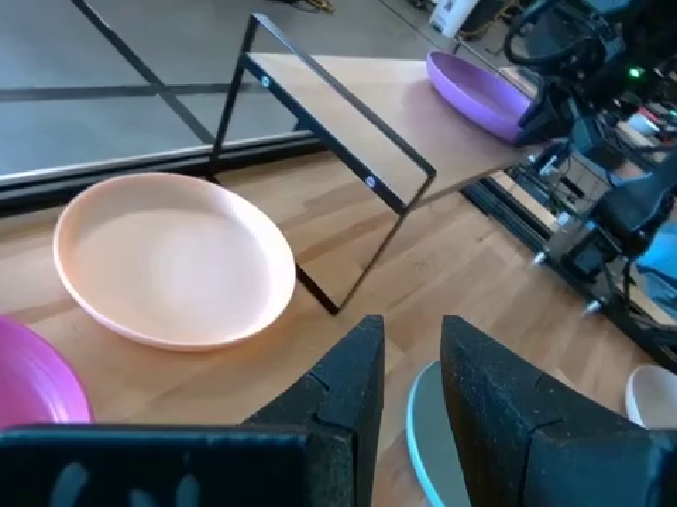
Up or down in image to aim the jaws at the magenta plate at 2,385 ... down
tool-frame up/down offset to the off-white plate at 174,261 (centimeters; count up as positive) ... -8
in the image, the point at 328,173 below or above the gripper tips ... above
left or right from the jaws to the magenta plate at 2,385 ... left
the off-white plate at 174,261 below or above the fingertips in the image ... above
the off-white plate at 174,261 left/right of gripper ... left
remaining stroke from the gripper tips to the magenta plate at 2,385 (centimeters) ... 12
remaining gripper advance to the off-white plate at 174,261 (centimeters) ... 27
